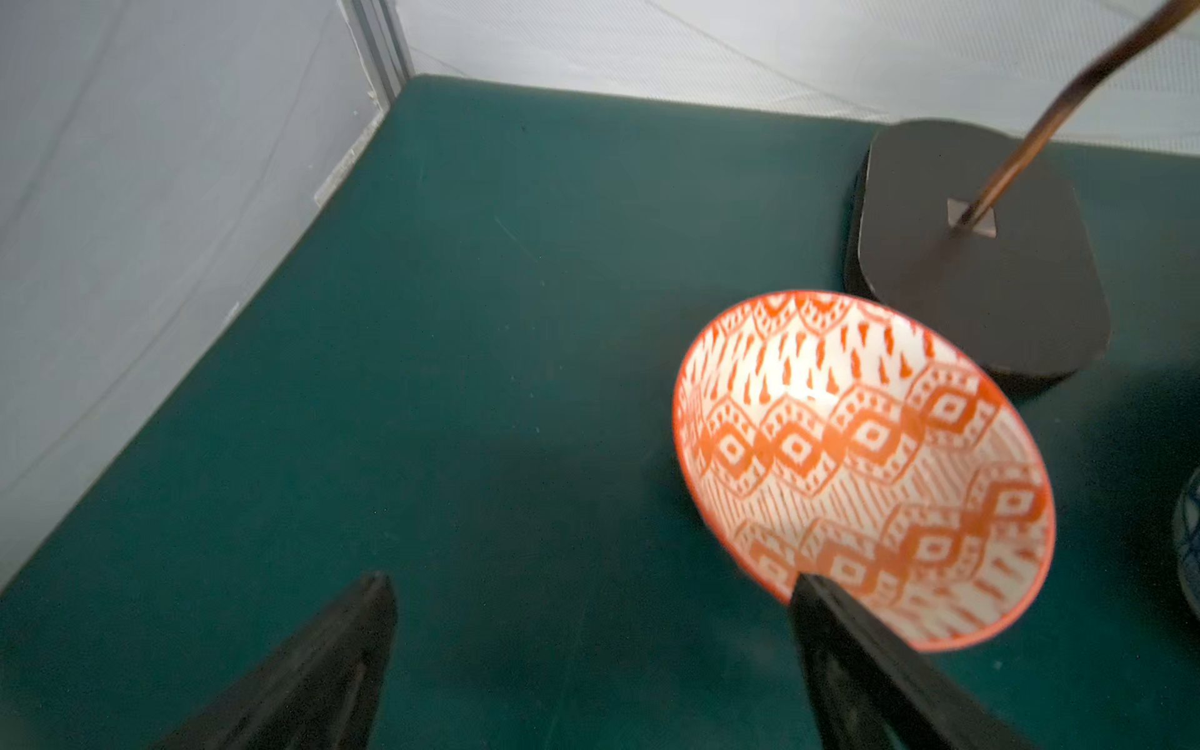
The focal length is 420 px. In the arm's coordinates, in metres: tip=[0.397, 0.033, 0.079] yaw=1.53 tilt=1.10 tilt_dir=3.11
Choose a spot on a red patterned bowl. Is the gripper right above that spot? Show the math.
Red patterned bowl: pixel (860, 459)
Spot straight below the gripper: (599, 638)
Gap right in the image ≈ 0.104 m
Gap up in the image ≈ 0.055 m
Image right, in the arm's axes = (cos(yaw), sin(yaw)) = (cos(1.53), sin(1.53)) = (0.041, 0.999)
Image up, in the arm's axes = (-sin(yaw), cos(yaw)) = (-0.999, 0.041)
Move = gap right * image right + gap up * image up = 0.104 * (0.041, 0.999) + 0.055 * (-0.999, 0.041) = (-0.051, 0.106) m
New position = tip + move = (0.397, 0.033) + (-0.051, 0.106) = (0.346, 0.139) m
Distance to move = sqrt((-0.051)^2 + 0.106^2) = 0.118 m
Lined up (within 0.02 m)? 0.118 >= 0.02, so no
